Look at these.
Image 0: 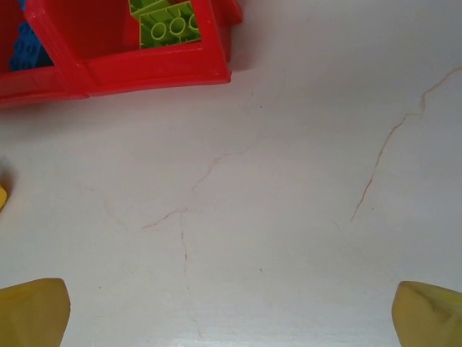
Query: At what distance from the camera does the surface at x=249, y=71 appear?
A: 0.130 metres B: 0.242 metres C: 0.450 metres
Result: B
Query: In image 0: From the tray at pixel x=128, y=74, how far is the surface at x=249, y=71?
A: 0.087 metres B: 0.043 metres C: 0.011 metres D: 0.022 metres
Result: A
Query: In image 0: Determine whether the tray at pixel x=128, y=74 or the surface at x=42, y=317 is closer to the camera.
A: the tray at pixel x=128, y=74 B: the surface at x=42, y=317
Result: B
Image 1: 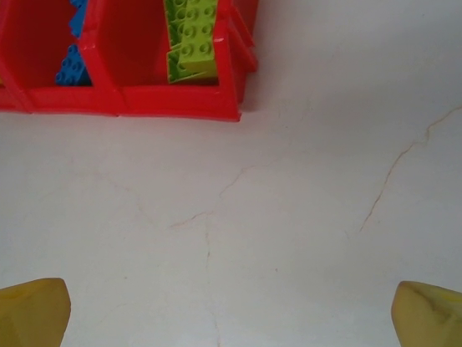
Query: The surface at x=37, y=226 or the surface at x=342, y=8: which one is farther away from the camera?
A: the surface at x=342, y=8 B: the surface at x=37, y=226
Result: B
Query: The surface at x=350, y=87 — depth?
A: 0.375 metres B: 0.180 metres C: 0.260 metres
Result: C
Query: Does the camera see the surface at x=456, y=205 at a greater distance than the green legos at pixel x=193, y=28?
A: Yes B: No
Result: B
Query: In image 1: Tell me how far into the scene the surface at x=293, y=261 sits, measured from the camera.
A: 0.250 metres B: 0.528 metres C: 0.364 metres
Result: A
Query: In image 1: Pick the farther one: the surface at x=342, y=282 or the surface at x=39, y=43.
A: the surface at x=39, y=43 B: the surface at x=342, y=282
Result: A
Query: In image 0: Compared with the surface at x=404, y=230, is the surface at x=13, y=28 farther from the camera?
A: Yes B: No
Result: A
